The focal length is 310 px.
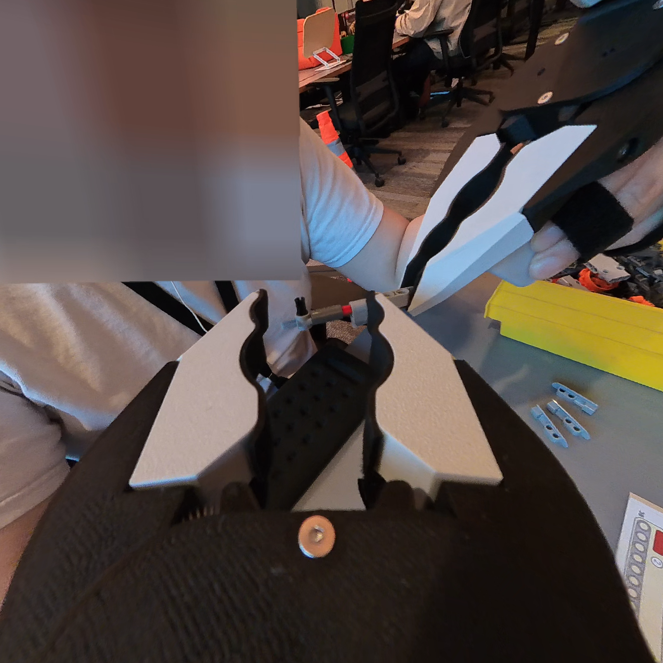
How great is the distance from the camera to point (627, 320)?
0.267 metres

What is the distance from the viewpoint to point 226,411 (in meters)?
0.076

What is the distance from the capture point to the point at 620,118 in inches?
4.50

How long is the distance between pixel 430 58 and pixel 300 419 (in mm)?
3388

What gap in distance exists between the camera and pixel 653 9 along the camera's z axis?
0.119m

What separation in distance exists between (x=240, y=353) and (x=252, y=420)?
27 millimetres

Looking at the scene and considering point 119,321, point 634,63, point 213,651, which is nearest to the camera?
point 213,651

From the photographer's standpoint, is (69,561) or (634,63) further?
(634,63)

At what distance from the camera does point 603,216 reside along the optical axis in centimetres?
13.6

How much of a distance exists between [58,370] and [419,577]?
27.4cm

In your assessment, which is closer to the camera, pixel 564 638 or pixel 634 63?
pixel 564 638

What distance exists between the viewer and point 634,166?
0.132m

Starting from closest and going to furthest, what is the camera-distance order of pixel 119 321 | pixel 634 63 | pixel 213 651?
pixel 213 651 → pixel 634 63 → pixel 119 321

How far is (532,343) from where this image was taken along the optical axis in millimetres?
358

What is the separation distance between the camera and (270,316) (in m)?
0.371

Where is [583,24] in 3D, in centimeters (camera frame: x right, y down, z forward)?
(11.6, -14.3, 14.3)

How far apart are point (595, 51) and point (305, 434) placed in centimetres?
32.6

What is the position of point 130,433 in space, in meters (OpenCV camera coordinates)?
(-0.046, 0.023, 0.071)

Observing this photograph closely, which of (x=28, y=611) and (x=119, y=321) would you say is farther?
(x=119, y=321)

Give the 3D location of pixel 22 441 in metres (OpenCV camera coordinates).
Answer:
(-0.216, 0.076, 0.213)

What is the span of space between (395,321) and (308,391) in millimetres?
261

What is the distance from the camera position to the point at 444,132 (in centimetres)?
272.3

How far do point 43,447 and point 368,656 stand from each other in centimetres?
28.8
